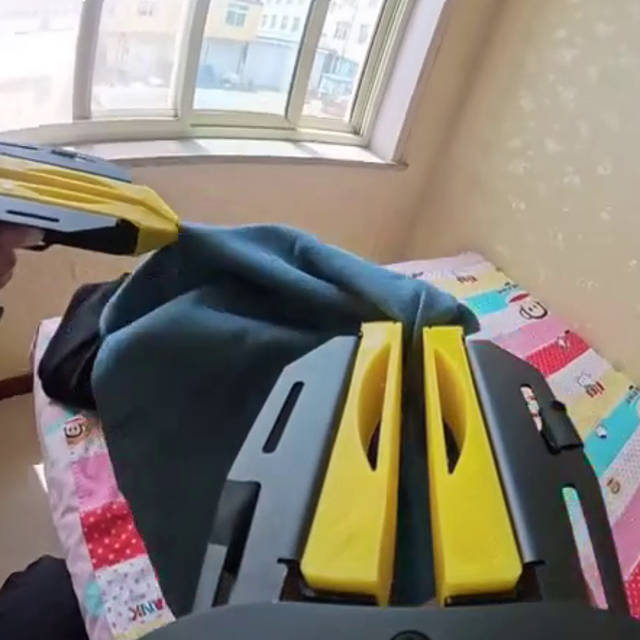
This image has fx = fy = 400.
**Question:** What's the 3D distance point column 585, row 193 to point column 65, row 287?
Options: 1 foot | 3 feet | 12 feet | 6 feet
**Answer:** 6 feet

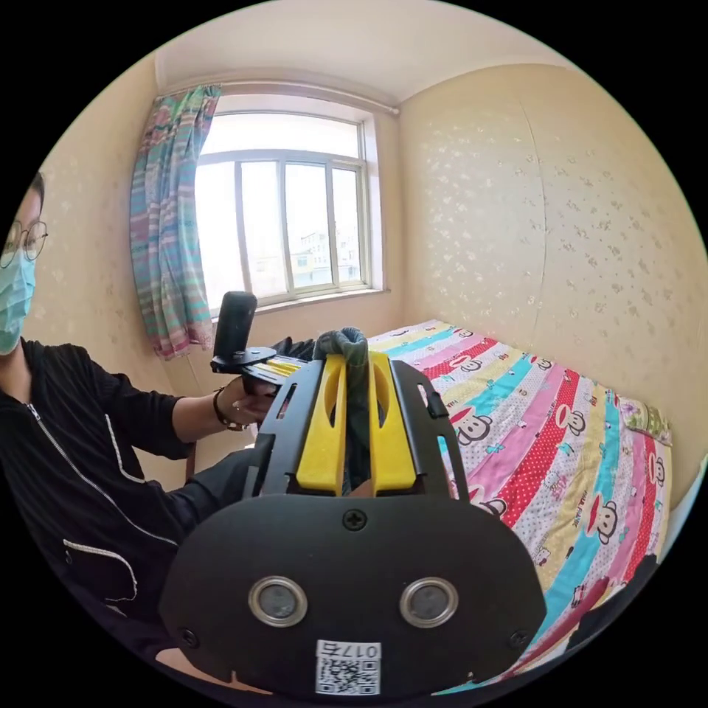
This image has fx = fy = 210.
**Question:** What's the 3D distance point column 370, row 186 to point column 506, row 329?
Options: 3 feet | 19 feet | 6 feet | 10 feet
**Answer:** 6 feet

